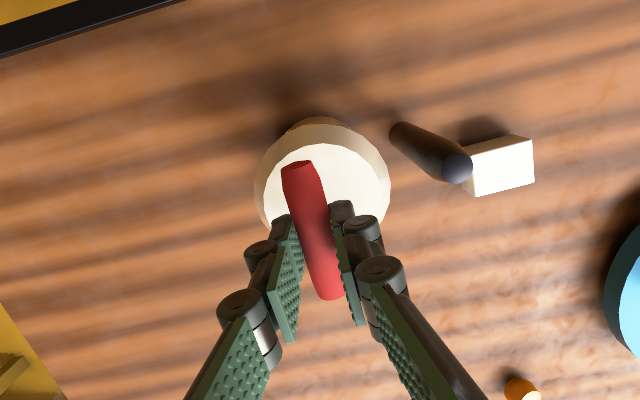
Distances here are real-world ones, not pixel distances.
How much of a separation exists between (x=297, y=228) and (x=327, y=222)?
16mm

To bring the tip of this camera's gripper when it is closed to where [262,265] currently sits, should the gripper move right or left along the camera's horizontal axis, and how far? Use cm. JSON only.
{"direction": "left", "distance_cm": 2.2}

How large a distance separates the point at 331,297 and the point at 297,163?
75 mm

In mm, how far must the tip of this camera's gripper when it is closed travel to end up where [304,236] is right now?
7

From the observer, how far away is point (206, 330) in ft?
1.368

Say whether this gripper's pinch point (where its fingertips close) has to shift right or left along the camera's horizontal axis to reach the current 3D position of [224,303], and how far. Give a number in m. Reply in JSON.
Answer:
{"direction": "left", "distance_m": 0.031}

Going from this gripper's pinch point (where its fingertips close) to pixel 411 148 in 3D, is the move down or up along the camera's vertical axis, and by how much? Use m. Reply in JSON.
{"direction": "up", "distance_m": 0.062}

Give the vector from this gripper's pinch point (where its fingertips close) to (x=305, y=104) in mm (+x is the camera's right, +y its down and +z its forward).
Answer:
(-13, -116, 161)

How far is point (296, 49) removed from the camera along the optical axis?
1.029 ft

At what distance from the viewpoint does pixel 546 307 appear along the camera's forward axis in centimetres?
41.3

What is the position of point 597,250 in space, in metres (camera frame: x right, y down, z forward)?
(0.320, 0.058, 0.388)

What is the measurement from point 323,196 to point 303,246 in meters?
0.028

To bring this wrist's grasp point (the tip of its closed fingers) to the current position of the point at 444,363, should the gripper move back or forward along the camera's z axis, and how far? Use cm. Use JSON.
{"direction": "back", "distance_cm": 9.9}

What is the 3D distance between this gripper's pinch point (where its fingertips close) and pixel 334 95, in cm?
20.2

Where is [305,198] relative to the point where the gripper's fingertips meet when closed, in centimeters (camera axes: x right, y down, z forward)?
(-0.5, -2.3, -0.6)

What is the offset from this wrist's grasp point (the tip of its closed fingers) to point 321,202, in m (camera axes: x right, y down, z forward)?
(0.002, -0.021, -0.002)

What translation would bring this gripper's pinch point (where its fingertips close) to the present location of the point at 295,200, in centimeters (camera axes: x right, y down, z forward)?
(-1.0, -2.2, -0.5)

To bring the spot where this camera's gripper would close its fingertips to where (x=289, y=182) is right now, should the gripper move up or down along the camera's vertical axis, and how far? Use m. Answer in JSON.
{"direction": "up", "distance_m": 0.030}

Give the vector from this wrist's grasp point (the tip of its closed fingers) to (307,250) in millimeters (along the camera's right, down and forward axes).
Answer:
(-5, 4, 5)

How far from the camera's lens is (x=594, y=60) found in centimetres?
32.1
